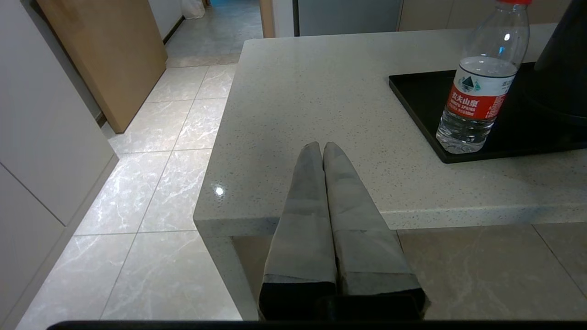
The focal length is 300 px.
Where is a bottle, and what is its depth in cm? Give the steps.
Location: (496, 46)
Opposite edges: (460, 62), (509, 85)
Size in pixels = √((509 - 460)² + (85 - 62)²) = 54 px
Real size ≈ 6.5 cm
Distance = focal length × real size / size in pixels = 300 × 6.5 / 54 = 36.1 cm
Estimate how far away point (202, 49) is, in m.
3.150
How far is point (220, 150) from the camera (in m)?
0.494
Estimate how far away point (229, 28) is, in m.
3.596
